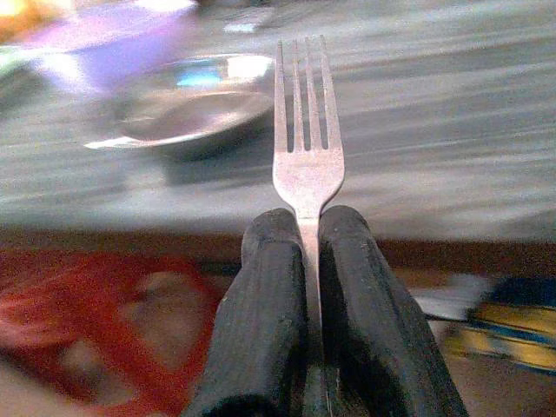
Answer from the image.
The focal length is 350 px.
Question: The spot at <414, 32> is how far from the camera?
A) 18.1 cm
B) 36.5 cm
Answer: B)

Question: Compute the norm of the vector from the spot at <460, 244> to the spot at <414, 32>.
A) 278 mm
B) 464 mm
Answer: A)

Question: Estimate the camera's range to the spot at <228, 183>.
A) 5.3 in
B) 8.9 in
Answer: B)

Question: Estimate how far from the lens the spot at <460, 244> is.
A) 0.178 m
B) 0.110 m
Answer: A)

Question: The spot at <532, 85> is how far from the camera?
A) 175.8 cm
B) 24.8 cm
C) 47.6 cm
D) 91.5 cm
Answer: B)

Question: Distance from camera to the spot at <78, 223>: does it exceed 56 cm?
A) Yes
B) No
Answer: B)

